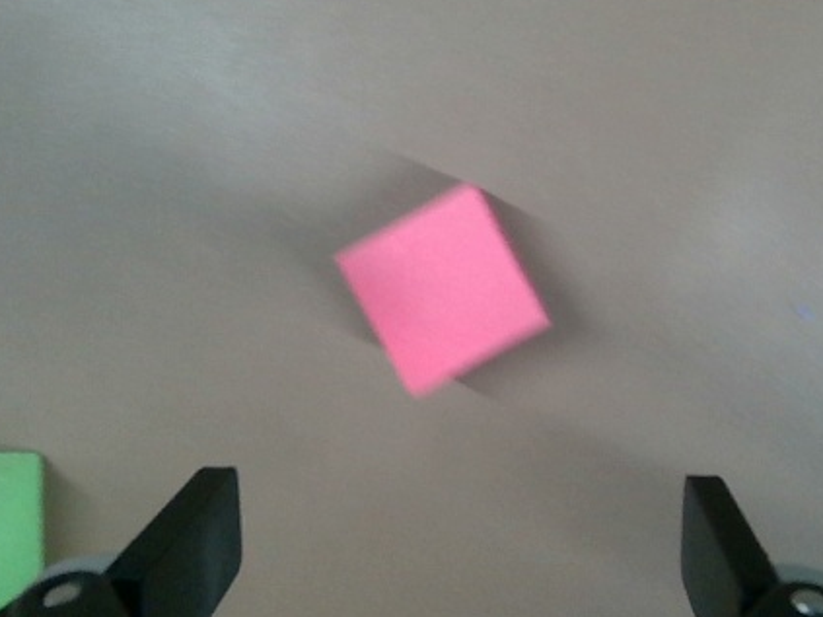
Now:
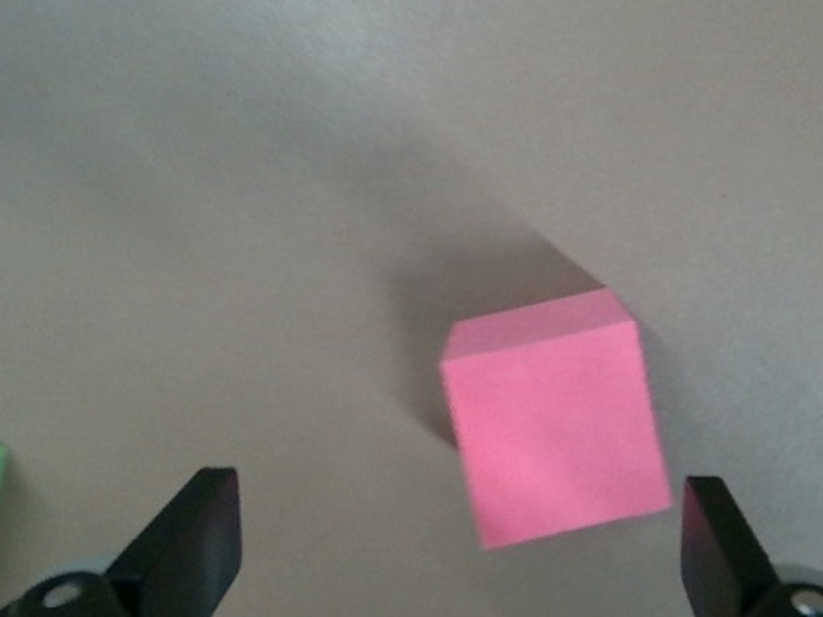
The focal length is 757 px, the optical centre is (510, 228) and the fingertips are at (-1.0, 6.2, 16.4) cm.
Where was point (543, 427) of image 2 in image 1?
[428, 286]
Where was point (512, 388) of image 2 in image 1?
[397, 263]
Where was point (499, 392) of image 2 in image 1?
[386, 267]
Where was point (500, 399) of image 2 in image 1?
[389, 272]
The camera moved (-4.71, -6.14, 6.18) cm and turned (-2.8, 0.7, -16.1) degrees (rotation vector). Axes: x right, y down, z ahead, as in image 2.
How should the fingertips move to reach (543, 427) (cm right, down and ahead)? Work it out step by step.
In image 1: (428, 286)
Lens distortion: small
Without the rotation = (428, 286) rotated by (2.8, -0.7, 16.1) degrees = (411, 223)
Disparity in y = 223 − 427 = -204 px
Pixels from centre = 223 − 228 = -5 px
Depth = (focal length × move down − pixels from centre × move ahead) / disparity = (757 × (-6.14) − (-5) × 6.18) / (-204) = (-4647.98 − (-30.9)) / (-204) = -4617.08 / (-204) = 22.6 cm
Right of the camera = (x − centre x) × depth / focal length = (543 − 510) × 22.6 / 757 = 1.0 cm
Down from the camera = (y − centre y) × depth / focal length = (427 − 228) × 22.6 / 757 = 5.9 cm
Offset = (right, down, depth) − fingertips = (1.0, 5.9, 22.6) − (-1.0, 6.2, 16.4) = (2.0, -0.3, 6.2) cm
Between the fingers? no
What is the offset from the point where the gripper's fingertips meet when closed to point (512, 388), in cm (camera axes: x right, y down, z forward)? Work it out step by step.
In image 1: (397, 263)
Lens distortion: small
Without the rotation = (397, 263) rotated by (2.8, -0.7, 16.1) degrees = (388, 192)
Disparity in y = 192 − 388 = -196 px
Pixels from centre = 192 − 228 = -36 px
Depth = (focal length × move down − pixels from centre × move ahead) / disparity = (757 × (-6.14) − (-36) × 6.18) / (-196) = (-4647.98 − (-222.48)) / (-196) = -4425.5 / (-196) = 22.6 cm
Right of the camera = (x − centre x) × depth / focal length = (512 − 510) × 22.6 / 757 = 0.1 cm
Down from the camera = (y − centre y) × depth / focal length = (388 − 228) × 22.6 / 757 = 4.8 cm
Offset = (right, down, depth) − fingertips = (0.1, 4.8, 22.6) − (-1.0, 6.2, 16.4) = (1.1, -1.4, 6.2) cm
Between the fingers? no
